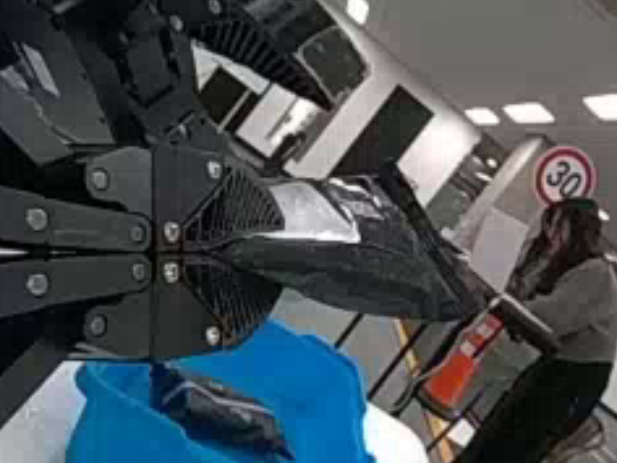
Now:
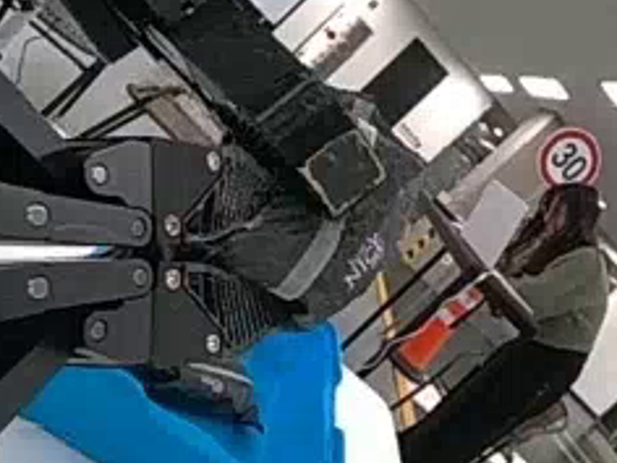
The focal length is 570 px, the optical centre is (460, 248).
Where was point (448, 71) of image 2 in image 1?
[433, 112]
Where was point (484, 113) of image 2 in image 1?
[475, 147]
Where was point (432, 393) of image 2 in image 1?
[465, 427]
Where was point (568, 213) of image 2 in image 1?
[571, 227]
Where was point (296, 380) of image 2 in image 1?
[323, 415]
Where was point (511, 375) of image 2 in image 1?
[539, 396]
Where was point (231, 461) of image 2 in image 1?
out of view
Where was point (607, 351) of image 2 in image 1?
out of view
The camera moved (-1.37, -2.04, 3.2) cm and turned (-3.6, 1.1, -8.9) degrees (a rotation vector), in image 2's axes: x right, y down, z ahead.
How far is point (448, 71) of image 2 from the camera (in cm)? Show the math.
Same point in image 1: (433, 112)
Lens distortion: small
Corrected for the turn = (433, 112) rotated by (3.6, -1.1, 8.9) degrees = (446, 70)
Shift in x = 446 - 448 = -2 px, too small to triangulate
Depth by eye ~ 677.7 cm
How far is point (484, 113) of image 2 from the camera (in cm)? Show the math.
Same point in image 1: (475, 147)
Lens distortion: small
Corrected for the turn = (475, 147) rotated by (3.6, -1.1, 8.9) degrees = (483, 113)
Shift in x = 483 - 484 = -1 px, too small to triangulate
Depth by eye ~ 705.6 cm
